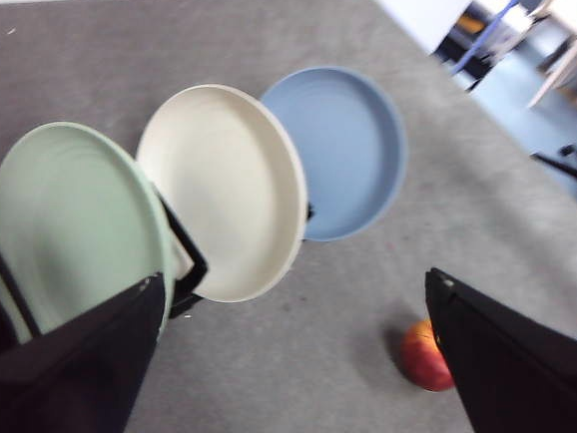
> how far to the blue plate at (344, 128) from the fingertips
Answer in cm.
40.8 cm
> How far to go forward till I'm level with the apple at (424, 365)? Answer in cm.
27.1 cm
> Camera view: the apple at (424, 365) left or right of the gripper?
Right
